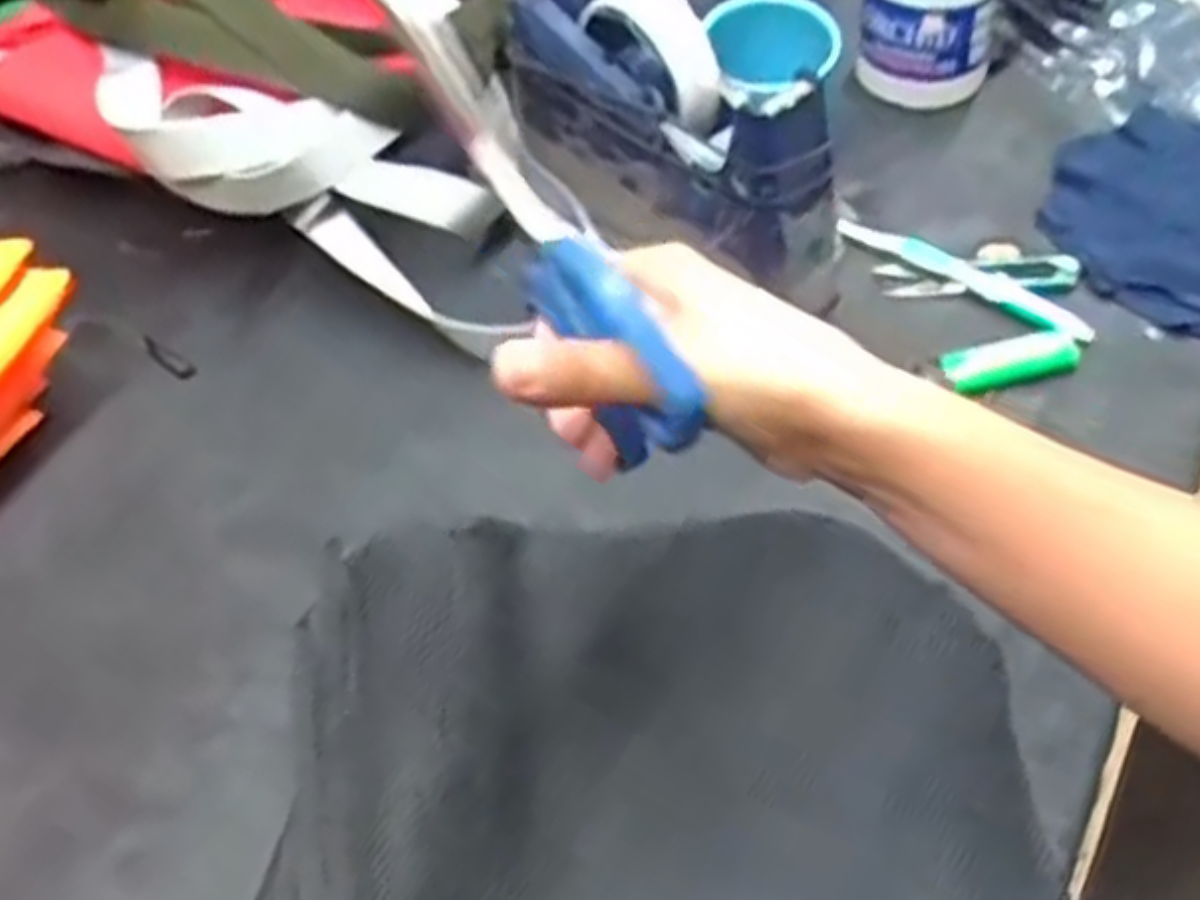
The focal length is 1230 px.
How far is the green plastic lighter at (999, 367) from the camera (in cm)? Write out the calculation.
Edges: (939, 380), (1080, 344)
Real span ~ 7.2 cm
Span in the image = sqrt((1080 - 939)**2 + (380 - 344)**2) = 146 px
Distance from the camera = focal length * real span / span in the image = 1230 * 7.2 / 146 = 60.7 cm
